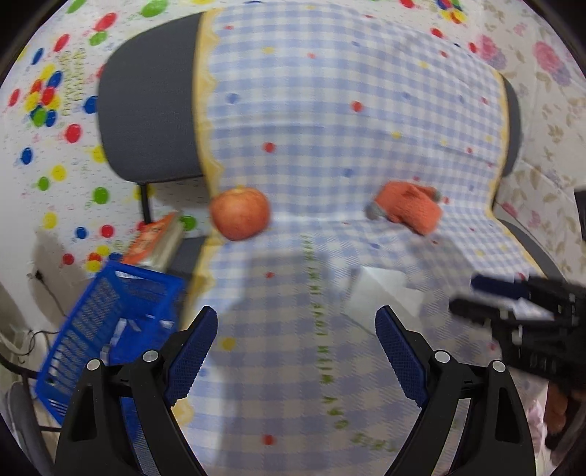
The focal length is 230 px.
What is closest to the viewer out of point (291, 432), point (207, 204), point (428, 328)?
point (291, 432)

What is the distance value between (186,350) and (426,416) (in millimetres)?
85

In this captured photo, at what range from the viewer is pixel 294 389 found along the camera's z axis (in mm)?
155

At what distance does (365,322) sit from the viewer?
0.632ft

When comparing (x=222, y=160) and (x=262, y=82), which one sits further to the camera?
(x=222, y=160)

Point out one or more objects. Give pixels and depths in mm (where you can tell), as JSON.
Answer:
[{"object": "red apple", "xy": [239, 214], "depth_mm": 275}, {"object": "blue mesh basket", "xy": [110, 329]}, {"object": "orange-covered book", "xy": [153, 237], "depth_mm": 262}, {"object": "orange knitted cloth", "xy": [408, 210], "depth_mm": 292}, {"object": "crumpled white tissue", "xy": [381, 292]}, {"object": "blue checked cloth", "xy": [330, 128], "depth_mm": 262}]

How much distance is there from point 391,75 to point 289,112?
162 mm

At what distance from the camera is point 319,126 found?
0.260 metres

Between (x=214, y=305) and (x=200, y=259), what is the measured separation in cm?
8.2

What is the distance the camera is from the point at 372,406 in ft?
0.445

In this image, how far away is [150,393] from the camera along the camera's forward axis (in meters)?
0.047

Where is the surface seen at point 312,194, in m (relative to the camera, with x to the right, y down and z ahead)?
(0.026, -0.080, 0.324)

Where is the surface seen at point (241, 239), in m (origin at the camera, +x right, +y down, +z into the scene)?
(-0.072, -0.013, 0.297)

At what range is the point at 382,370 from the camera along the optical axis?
15.7 centimetres

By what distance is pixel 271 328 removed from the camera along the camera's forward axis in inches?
7.88

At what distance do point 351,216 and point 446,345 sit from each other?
0.241 meters

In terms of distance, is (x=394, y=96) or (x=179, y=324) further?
(x=394, y=96)

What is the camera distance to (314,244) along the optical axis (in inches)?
11.30
